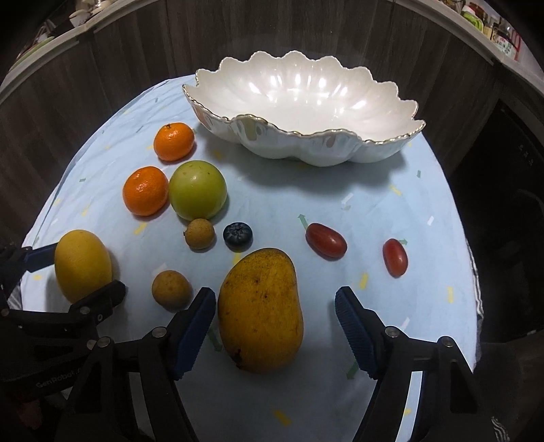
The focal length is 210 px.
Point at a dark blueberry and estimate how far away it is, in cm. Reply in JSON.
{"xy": [238, 234], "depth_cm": 15.1}
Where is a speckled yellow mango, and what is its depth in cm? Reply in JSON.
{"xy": [261, 310], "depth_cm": 10.2}
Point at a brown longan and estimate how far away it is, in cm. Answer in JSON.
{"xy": [172, 288], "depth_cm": 11.9}
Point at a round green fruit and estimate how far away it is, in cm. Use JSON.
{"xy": [198, 189], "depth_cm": 14.2}
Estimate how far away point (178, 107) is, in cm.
26.9
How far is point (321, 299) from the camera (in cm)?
13.8
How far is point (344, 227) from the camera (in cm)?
16.9
